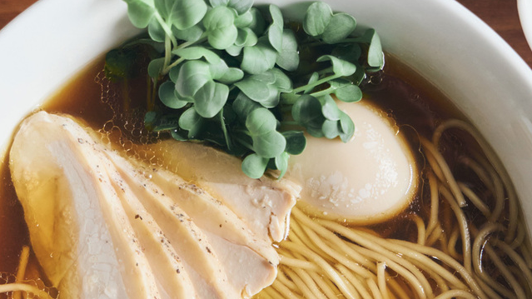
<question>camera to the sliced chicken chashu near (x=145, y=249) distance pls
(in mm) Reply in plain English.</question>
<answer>The depth is 247mm.</answer>
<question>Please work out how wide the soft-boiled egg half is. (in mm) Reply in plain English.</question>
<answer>40mm or so.</answer>
